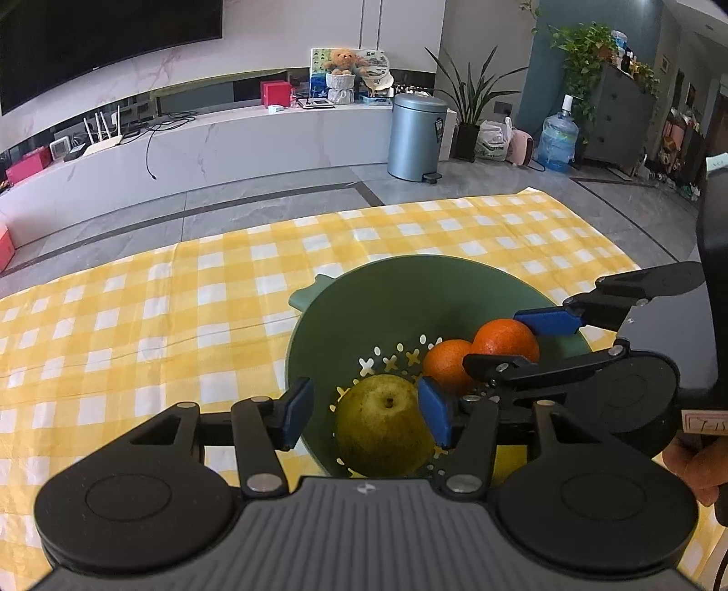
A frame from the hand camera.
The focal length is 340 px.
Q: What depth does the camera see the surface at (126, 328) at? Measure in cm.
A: It's about 27 centimeters away.
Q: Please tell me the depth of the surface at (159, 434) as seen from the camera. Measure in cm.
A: About 8 centimeters from the camera.
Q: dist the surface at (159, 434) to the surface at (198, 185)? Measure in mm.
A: 1571 millimeters or so.
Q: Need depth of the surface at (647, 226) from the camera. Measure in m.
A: Around 1.65 meters.
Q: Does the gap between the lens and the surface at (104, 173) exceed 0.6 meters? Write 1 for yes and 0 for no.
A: 1
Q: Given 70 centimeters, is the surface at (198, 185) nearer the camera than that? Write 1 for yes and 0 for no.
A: 0
